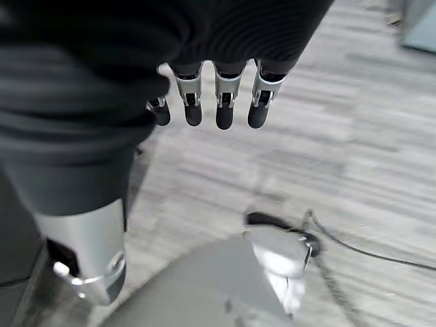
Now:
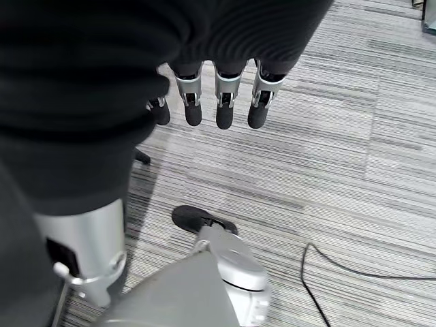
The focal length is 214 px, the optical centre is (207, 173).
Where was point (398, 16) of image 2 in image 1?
[375, 33]
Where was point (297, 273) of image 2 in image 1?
hidden
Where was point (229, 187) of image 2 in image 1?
[215, 179]
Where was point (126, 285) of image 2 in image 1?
hidden
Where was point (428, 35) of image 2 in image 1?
[404, 50]
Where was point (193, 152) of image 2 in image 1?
[184, 148]
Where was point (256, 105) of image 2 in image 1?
on the gripper
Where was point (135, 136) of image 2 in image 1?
on the gripper
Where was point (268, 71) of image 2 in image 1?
on the gripper
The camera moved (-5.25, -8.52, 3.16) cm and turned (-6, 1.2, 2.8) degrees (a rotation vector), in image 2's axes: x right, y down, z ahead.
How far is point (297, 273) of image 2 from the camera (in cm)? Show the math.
Same point in image 1: hidden, so can't triangulate
Estimated depth ≈ 54.8 cm
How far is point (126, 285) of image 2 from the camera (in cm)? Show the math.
Same point in image 1: hidden, so can't triangulate
Estimated depth ≈ 60.9 cm
